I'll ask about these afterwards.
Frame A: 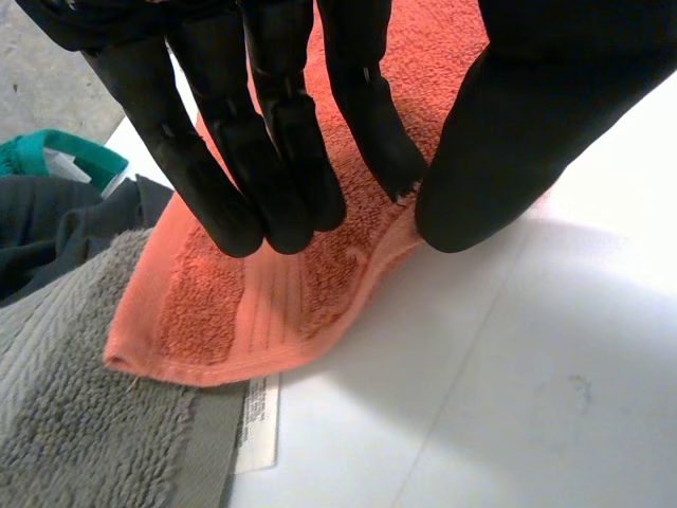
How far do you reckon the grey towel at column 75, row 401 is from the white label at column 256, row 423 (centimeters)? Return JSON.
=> {"value_cm": 5.8}
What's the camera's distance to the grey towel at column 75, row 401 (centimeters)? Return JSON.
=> {"value_cm": 13.2}
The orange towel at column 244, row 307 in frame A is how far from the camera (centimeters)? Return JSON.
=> {"value_cm": 15.4}
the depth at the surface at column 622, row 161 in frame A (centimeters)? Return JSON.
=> {"value_cm": 11.2}
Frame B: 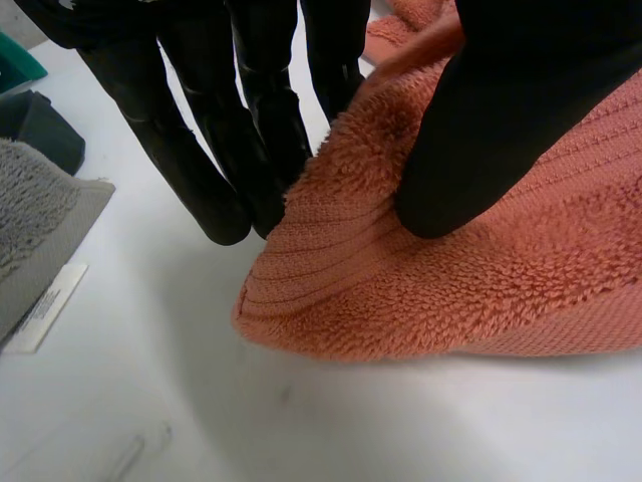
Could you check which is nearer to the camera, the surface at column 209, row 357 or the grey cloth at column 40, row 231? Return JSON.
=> {"value": "surface at column 209, row 357"}
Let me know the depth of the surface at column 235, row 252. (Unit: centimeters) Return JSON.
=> {"value_cm": 16.6}
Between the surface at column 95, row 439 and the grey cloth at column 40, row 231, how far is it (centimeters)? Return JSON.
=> {"value_cm": 11.3}
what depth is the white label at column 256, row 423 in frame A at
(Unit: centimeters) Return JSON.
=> {"value_cm": 14.2}
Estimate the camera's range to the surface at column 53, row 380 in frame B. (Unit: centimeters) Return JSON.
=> {"value_cm": 14.8}
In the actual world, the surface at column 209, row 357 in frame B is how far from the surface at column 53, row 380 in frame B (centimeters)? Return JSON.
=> {"value_cm": 6.4}
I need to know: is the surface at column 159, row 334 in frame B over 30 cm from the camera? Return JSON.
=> {"value": false}
